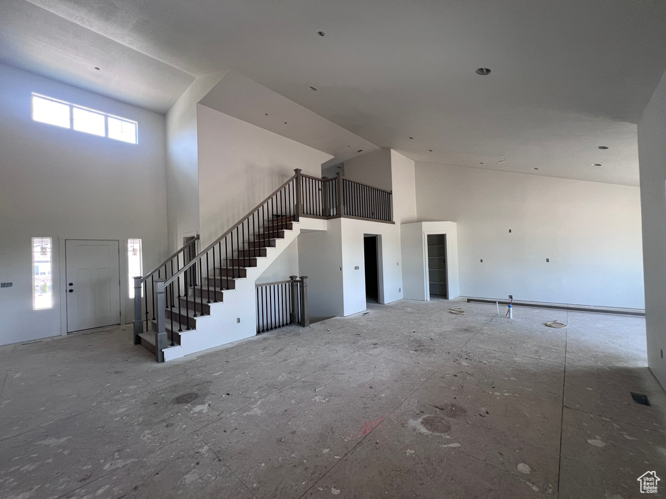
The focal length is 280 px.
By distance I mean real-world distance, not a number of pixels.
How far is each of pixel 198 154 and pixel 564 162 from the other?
7493 mm

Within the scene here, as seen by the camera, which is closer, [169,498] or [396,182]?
[169,498]

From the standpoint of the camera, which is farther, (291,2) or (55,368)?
(55,368)

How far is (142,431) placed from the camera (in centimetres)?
240

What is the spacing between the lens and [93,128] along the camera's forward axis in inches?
253

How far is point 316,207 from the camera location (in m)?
7.11

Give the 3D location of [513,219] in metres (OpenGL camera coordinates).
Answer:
(4.98, 0.83, -7.61)

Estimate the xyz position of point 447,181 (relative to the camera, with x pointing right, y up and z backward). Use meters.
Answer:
(3.61, 2.14, -8.69)

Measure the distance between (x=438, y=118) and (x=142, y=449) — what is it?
18.6ft

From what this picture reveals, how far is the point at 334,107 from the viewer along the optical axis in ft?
18.2

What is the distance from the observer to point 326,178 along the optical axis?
270 inches

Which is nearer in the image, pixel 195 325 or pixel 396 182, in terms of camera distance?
pixel 195 325

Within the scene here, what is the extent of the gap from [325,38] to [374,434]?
4161 millimetres

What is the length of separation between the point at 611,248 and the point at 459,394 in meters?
6.42

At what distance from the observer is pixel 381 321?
5.98 m

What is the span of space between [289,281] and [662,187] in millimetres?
5421

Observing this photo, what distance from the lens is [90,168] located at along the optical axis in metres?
6.32

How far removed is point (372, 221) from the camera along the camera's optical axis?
7652 millimetres

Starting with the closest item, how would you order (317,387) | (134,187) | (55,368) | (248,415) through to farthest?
1. (248,415)
2. (317,387)
3. (55,368)
4. (134,187)

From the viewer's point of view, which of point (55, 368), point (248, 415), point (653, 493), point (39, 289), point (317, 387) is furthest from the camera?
point (39, 289)

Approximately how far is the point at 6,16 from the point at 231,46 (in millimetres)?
3561

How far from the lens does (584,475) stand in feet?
5.93

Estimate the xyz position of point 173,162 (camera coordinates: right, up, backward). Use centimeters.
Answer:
(-409, 224, -706)
